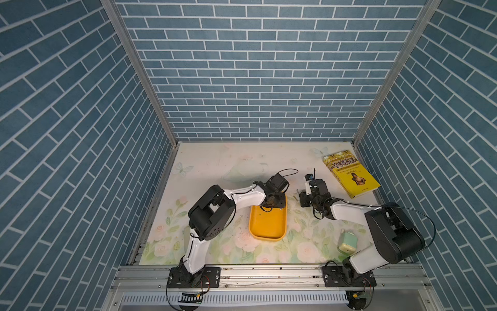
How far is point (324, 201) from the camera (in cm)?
74.8
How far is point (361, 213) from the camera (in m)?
0.545
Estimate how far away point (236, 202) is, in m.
0.542
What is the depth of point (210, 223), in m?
0.506
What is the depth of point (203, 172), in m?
1.081
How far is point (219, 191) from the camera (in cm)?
54.2
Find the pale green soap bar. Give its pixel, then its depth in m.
(348, 245), 0.765 m
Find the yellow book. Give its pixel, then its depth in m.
(357, 181), 1.011 m
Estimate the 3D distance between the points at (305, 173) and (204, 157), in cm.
61.6
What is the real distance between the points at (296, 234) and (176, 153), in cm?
83.8
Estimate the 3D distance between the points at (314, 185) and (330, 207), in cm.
11.4
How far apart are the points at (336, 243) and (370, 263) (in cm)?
27.7
